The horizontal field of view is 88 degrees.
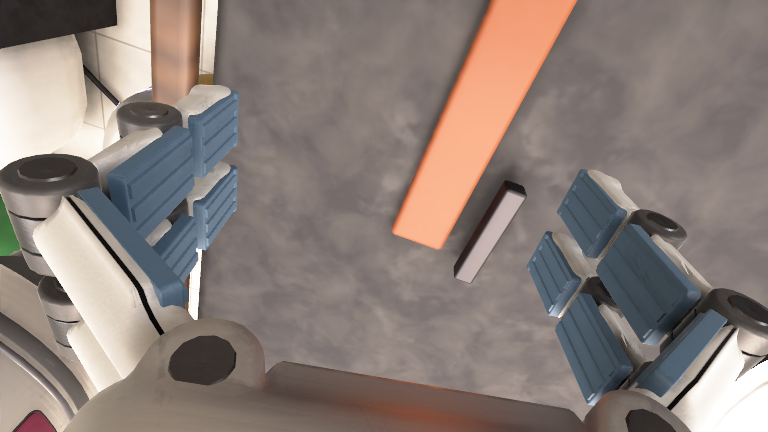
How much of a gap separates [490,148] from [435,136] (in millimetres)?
43

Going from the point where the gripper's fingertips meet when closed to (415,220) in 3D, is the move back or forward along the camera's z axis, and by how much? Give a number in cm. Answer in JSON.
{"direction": "forward", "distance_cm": 19.8}

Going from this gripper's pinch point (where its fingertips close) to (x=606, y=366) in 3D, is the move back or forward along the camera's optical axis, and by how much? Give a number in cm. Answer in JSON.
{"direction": "back", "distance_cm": 3.9}

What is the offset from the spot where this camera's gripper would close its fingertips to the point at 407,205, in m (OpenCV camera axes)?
(0.014, 0.001, 0.191)

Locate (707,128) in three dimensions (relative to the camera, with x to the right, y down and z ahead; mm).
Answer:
(233, -63, 286)

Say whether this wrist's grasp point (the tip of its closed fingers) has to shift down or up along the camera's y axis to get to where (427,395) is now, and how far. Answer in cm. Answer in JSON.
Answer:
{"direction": "down", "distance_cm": 3.6}

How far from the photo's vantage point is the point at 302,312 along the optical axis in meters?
0.447

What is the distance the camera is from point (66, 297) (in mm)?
85

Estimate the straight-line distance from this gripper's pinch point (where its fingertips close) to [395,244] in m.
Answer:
0.233

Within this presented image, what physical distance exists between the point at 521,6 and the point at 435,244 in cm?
19.5

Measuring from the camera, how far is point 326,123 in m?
0.321

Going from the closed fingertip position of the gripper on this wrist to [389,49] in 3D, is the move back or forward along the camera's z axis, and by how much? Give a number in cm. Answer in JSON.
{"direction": "forward", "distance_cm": 13.6}

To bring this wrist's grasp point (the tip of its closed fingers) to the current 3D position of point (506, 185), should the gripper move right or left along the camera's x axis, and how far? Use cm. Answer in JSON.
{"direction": "right", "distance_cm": 8.9}

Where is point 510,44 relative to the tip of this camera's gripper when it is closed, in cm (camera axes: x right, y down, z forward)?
(7.8, -10.3, 11.4)

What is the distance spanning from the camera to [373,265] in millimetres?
396

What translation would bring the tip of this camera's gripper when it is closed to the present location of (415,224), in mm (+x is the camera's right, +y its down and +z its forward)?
(22, 18, 200)

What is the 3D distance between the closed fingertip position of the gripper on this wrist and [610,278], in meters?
0.074

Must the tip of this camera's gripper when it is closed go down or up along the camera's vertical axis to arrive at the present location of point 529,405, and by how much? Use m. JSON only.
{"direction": "down", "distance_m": 0.038}

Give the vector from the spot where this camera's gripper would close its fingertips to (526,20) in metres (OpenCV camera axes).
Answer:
(0.085, -0.115, 0.105)

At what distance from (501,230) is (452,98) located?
112 millimetres
